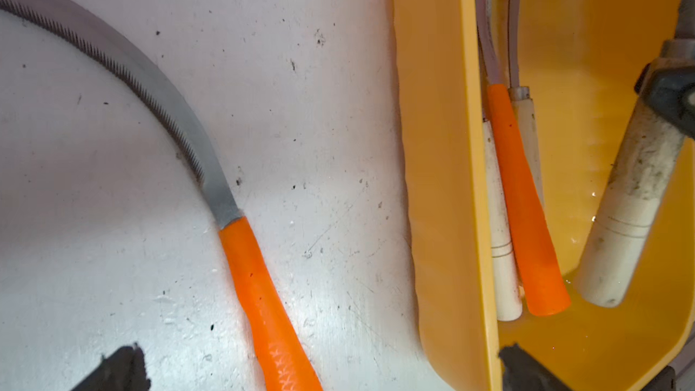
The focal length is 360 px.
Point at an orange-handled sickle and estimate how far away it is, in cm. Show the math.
Position in the image: (284, 348)
Edge pixels: (259, 366), (304, 351)
Apparent span = √((304 - 259)² + (366 - 351)²) = 47 px
Actual span ≈ 2.3 cm
Depth = focal length × actual span / apparent span = 360 × 2.3 / 47 = 17.6 cm
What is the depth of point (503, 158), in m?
0.246
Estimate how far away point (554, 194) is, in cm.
30.3
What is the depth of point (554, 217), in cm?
30.4
